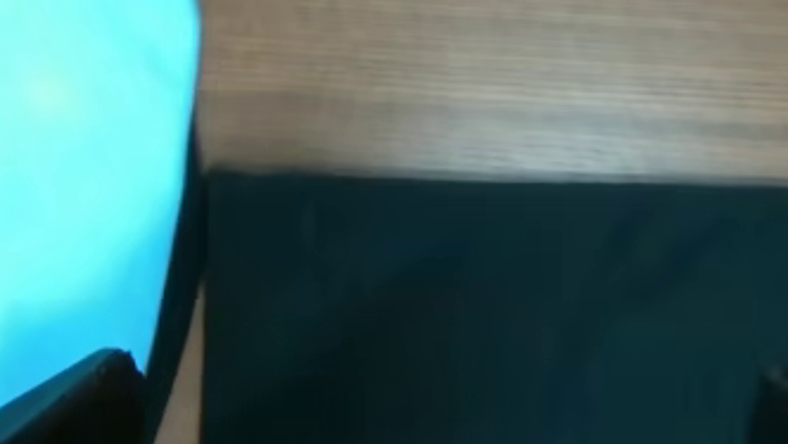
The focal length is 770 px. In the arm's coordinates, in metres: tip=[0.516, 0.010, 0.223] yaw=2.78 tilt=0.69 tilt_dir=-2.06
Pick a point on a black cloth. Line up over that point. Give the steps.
Black cloth: pixel (492, 345)
Where the gripper would land: (391, 324)
Error right in the picture ≈ 0.042 m
Error up in the picture ≈ -0.009 m
Picture right, in the arm's axes = (cos(yaw), sin(yaw)) = (cos(2.78), sin(2.78)) = (-0.935, 0.354)
Picture up, in the arm's axes = (-sin(yaw), cos(yaw)) = (-0.354, -0.935)
Move = error right × picture right + error up × picture up = 0.042 × (-0.935, 0.354) + (-0.009) × (-0.354, -0.935) = (-0.036, 0.023) m
New position = tip + move = (0.516, 0.010) + (-0.036, 0.023) = (0.480, 0.033) m
Length of the move = √((-0.036)² + 0.023²) = 0.043 m
Lined up to begin with (within 0.02 m)? 0.043 ≥ 0.02, so no
